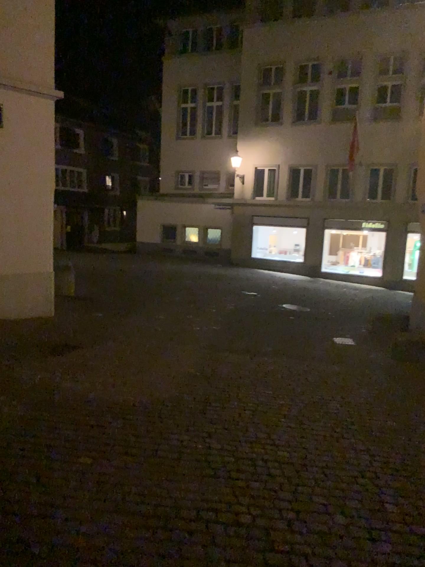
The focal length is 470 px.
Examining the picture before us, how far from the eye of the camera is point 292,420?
13.8ft

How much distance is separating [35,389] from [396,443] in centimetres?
321

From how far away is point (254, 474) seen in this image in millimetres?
3154

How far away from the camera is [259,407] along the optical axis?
448 centimetres

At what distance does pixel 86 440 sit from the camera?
3.44 m

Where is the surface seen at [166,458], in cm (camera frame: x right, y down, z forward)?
(-32, 125, 326)

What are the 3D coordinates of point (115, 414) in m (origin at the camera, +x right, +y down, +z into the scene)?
(-0.82, 1.16, 3.98)

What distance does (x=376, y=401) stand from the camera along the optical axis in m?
4.88

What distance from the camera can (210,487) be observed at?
2.93 metres

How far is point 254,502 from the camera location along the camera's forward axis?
9.17ft

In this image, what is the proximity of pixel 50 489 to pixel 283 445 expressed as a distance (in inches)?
68.8

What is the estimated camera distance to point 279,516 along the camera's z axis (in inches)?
105

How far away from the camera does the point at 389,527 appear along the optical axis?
268cm

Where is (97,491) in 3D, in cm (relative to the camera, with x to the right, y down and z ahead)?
(-67, 126, 277)
